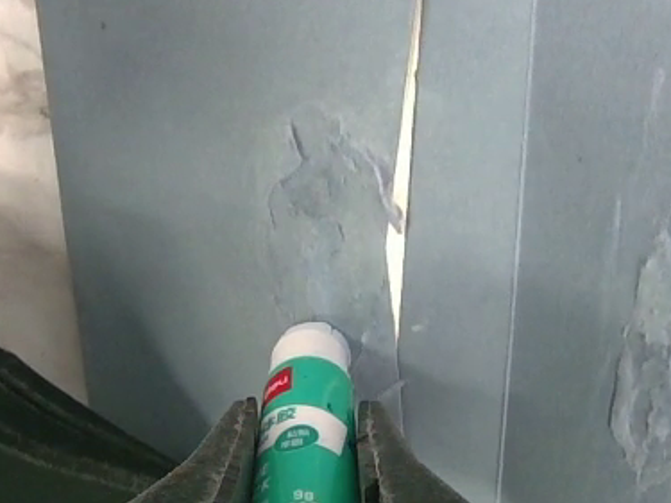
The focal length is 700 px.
From where this photo was taken, how far away is the envelope at (215, 88)? -> It's roughly 15.9 centimeters from the lens.
What's the camera's distance to the surface at (335, 242)? -> It's roughly 15.9 centimeters from the lens.
distance from camera to the surface at (657, 138)? -> Approximately 13.9 centimeters.
Is the separation between the surface at (149, 86) and the camera under 40 centimeters? True or false? -> true
Which is further into the scene, the surface at (42, 287) or the surface at (254, 52)? -> the surface at (42, 287)
Depth of the surface at (392, 25) from the viewer? -> It's 14.7 centimeters away.
Is the surface at (528, 226) in excess of 7 centimeters from the lens? True or false? -> true
